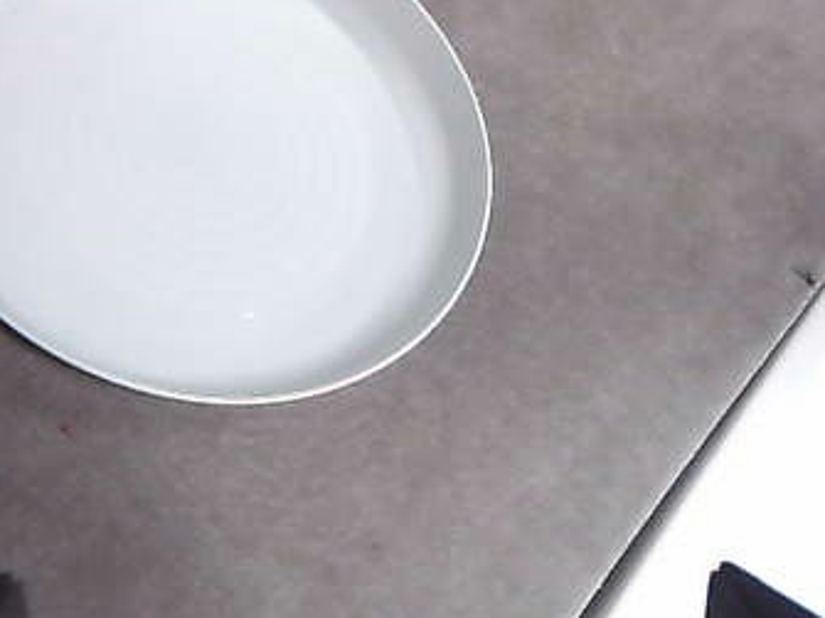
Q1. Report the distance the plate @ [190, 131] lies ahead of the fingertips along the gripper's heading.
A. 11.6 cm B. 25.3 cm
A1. B. 25.3 cm

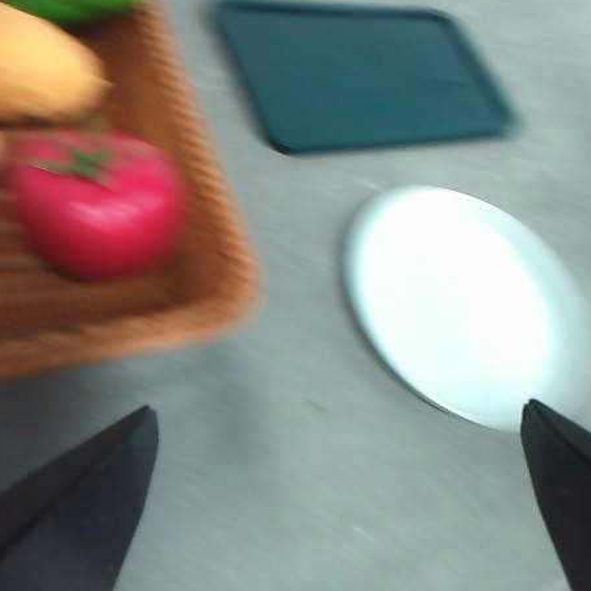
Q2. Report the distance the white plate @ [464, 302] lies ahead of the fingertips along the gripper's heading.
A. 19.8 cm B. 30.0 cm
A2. B. 30.0 cm

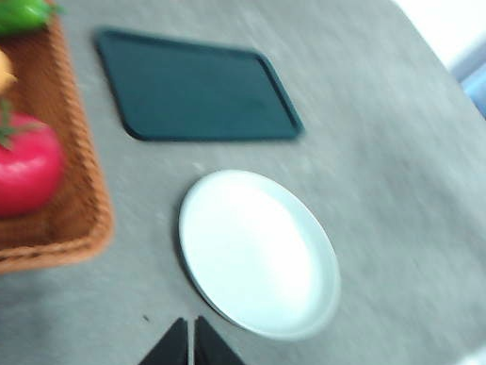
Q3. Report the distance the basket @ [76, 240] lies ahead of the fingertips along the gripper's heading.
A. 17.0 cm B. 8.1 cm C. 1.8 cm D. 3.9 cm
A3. A. 17.0 cm

